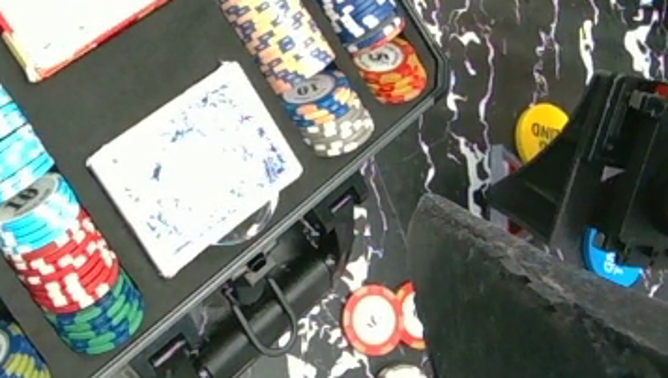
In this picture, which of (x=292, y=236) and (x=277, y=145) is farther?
(x=292, y=236)

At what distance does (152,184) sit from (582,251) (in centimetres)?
25.6

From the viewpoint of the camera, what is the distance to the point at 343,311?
0.481 meters

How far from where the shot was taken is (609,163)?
465 millimetres

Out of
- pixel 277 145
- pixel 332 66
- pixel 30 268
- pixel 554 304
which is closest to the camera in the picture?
pixel 554 304

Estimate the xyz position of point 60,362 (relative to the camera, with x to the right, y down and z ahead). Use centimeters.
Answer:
(-11.8, 7.5, 34.2)

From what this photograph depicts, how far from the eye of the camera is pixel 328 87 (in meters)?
0.425

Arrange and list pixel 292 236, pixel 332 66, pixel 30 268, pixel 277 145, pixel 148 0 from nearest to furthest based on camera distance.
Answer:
pixel 30 268 < pixel 148 0 < pixel 277 145 < pixel 332 66 < pixel 292 236

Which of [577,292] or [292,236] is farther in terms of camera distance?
[292,236]

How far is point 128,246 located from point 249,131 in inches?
3.20

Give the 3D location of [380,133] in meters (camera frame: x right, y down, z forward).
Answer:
(0.023, -0.030, 0.444)

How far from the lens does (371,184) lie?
1.649 ft

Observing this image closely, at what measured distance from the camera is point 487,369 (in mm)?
120

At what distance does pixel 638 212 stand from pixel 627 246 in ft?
0.062

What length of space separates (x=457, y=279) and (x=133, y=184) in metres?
0.253

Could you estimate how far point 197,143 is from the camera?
0.377 meters

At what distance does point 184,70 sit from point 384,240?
0.179m

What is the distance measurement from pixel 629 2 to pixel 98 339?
48.7 centimetres

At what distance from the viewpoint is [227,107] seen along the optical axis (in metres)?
0.387

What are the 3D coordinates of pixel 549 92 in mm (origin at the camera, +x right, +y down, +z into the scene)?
(145, -68, 591)

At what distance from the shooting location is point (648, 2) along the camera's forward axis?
2.160 feet

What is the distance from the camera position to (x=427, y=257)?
5.69 inches
